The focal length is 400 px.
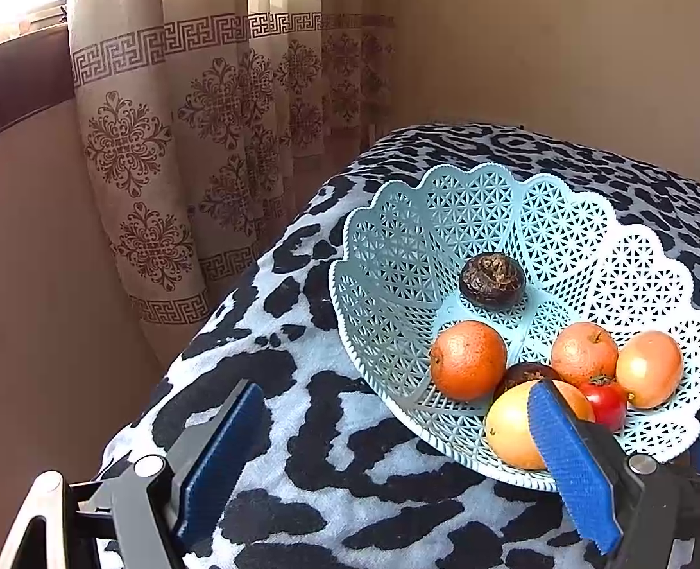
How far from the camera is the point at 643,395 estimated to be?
144mm

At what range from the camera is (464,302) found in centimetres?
23.7

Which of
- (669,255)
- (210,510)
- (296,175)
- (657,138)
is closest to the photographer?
(210,510)

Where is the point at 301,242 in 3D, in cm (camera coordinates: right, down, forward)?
(-3.4, -2.9, 27.4)

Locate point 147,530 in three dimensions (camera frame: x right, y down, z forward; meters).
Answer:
(-0.038, 0.043, 0.054)

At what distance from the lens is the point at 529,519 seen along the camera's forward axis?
0.13 meters

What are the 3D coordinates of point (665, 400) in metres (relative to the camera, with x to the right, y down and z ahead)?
(0.153, 0.059, 0.143)

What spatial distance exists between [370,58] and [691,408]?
5.318 ft

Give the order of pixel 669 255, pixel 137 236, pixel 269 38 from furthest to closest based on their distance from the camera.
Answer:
pixel 269 38
pixel 137 236
pixel 669 255

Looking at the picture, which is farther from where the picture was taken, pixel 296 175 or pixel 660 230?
pixel 296 175

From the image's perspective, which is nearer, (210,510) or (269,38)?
(210,510)

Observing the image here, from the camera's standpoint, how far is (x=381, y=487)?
0.15 metres

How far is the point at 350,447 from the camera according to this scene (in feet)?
0.54

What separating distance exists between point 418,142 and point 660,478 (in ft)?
1.38

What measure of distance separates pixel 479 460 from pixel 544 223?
7.34 inches

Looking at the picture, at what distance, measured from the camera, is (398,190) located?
23.3 cm

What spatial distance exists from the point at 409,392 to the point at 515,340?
83 mm

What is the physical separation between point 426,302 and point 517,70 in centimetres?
152.1

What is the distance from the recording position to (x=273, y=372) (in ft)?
0.65

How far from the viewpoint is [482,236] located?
0.853 feet

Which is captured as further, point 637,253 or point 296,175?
point 296,175

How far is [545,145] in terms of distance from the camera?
1.492ft

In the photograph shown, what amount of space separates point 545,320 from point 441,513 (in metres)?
0.14
